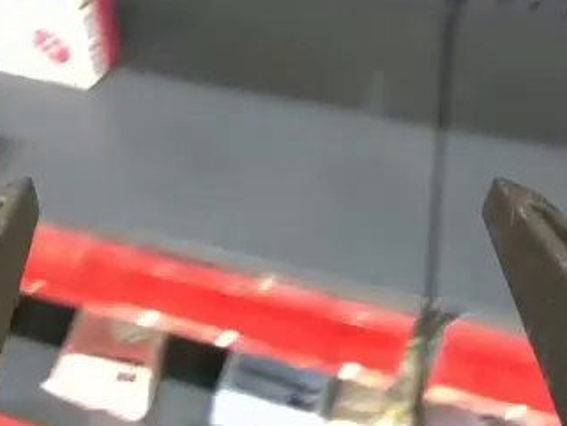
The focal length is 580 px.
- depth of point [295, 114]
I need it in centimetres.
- approximately 39.2 cm
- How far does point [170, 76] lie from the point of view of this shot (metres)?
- approximately 0.407 m
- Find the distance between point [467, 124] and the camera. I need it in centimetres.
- approximately 39.7 cm
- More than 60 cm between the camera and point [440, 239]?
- nope
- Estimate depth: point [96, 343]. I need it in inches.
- approximately 25.7 in
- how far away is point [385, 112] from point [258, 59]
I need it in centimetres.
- approximately 10.1 cm
